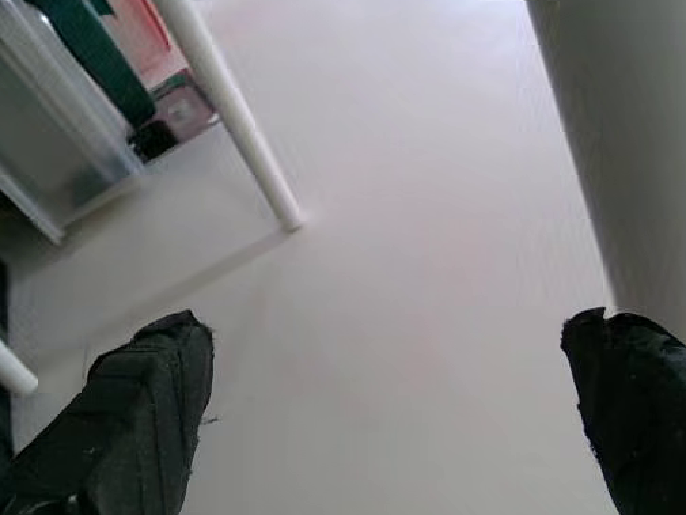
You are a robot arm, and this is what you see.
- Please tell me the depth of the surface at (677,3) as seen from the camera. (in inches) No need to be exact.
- 3 inches
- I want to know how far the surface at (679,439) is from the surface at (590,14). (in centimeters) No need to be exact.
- 6 centimeters
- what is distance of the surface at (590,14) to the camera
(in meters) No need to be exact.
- 0.08 meters
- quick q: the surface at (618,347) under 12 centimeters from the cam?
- Yes
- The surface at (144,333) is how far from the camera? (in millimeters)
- 95 millimeters
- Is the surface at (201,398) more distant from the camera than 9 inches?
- No
